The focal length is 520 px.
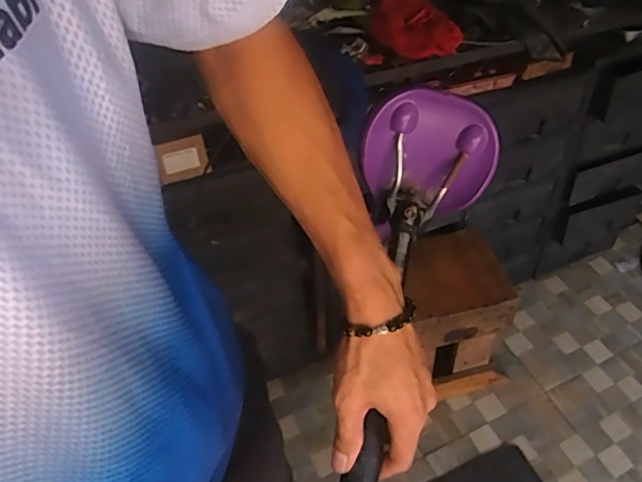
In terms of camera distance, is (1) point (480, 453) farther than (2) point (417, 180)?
Yes

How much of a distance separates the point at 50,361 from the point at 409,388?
26.1 cm

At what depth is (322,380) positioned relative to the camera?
1528 mm

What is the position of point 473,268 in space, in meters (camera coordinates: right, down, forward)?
(0.387, 0.068, 1.284)

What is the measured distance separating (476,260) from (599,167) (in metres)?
0.58

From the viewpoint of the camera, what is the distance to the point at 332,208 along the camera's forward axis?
15.75 inches

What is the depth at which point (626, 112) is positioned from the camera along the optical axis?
1.39 meters

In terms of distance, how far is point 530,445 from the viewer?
4.458ft

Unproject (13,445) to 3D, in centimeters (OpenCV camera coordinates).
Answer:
(-13.3, 8.9, 24.5)

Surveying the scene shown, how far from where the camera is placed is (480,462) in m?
1.38

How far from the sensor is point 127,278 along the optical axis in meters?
0.28

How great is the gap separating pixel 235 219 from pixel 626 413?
1.19 metres

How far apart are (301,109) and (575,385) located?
4.685 feet

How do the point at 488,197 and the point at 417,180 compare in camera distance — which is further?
the point at 488,197

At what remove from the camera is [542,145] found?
4.494 feet

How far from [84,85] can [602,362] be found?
5.462ft

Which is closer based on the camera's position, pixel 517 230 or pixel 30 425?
pixel 30 425

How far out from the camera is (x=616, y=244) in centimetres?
185.9

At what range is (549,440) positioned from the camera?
1.36 metres

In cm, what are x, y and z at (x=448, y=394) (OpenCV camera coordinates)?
(37.0, 44.1, 147.6)

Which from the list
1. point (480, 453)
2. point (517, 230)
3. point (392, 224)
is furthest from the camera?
point (517, 230)

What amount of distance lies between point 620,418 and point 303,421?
885 millimetres

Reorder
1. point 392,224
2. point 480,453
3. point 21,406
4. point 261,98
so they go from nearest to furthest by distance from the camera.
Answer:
point 21,406 → point 261,98 → point 392,224 → point 480,453
